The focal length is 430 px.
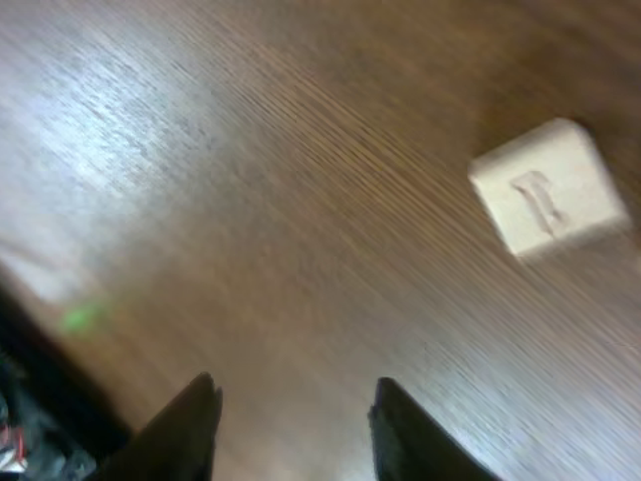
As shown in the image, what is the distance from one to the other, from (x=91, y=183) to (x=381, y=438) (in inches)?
8.32

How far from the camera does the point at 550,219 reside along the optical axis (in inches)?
5.20

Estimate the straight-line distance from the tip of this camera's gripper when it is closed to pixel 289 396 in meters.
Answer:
0.14

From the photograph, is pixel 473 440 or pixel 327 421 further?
pixel 327 421

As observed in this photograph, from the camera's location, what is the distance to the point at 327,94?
17.0cm

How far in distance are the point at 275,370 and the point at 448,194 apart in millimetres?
124

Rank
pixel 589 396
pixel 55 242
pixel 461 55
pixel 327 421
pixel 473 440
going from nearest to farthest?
pixel 461 55, pixel 589 396, pixel 473 440, pixel 327 421, pixel 55 242

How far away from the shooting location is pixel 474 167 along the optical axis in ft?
0.52

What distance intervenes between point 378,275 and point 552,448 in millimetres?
100

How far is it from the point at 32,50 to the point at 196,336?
174 mm

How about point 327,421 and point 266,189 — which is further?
point 327,421

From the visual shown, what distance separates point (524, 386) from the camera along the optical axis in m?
0.18

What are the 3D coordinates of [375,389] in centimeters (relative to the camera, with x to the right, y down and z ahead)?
(2.6, 7.0, 20.5)

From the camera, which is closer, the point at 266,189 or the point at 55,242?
the point at 266,189

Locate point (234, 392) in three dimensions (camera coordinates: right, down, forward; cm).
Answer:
(-4.8, 8.4, 23.8)

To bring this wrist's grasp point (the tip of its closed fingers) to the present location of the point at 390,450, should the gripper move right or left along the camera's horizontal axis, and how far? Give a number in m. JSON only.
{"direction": "right", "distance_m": 0.019}

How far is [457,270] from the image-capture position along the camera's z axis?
0.17 meters

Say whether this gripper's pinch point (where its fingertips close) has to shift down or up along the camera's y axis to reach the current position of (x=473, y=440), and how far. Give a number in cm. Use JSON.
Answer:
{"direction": "down", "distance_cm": 5.3}

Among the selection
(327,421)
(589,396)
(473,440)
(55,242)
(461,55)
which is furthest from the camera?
(55,242)

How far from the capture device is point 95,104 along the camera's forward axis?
0.21m

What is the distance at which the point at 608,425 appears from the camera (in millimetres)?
172

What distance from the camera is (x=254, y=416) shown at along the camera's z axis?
0.24 metres

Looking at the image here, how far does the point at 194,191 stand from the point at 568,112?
0.509 feet

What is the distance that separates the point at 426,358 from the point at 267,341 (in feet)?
0.26

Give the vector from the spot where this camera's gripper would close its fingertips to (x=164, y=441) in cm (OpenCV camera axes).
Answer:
(-1.7, -0.5, -3.2)

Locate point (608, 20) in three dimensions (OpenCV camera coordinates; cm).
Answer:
(8.6, -6.6, 13.4)

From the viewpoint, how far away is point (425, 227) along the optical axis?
6.81 inches
